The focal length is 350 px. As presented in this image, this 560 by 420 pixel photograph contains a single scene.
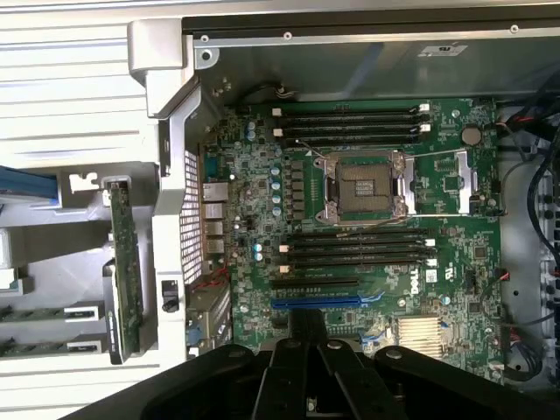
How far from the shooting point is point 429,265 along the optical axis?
1.175 feet

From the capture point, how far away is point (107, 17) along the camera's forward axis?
37.8cm

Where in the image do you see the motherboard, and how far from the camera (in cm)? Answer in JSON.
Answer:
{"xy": [438, 289], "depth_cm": 35.9}

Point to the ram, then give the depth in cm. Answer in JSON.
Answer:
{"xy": [49, 311], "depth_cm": 37.0}

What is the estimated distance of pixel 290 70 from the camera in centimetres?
27.0

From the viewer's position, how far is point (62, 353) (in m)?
0.361

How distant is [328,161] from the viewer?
1.160 feet

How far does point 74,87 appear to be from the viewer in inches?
14.94

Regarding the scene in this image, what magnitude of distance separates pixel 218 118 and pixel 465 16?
0.643 ft

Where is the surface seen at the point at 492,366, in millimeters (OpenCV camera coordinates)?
(225, 161, 359)

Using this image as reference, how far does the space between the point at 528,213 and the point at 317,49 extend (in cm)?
29.0

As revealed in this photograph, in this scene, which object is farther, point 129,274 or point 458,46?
point 129,274

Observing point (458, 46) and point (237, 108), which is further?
point (237, 108)

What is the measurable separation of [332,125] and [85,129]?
0.272 meters

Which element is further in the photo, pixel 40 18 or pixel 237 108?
pixel 40 18

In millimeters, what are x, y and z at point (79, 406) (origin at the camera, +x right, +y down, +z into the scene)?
(-225, 216, 383)

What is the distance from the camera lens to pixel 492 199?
355 mm

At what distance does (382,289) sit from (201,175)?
219 mm

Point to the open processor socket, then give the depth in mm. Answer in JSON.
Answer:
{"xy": [366, 185], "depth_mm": 356}

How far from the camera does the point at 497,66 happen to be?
277 mm
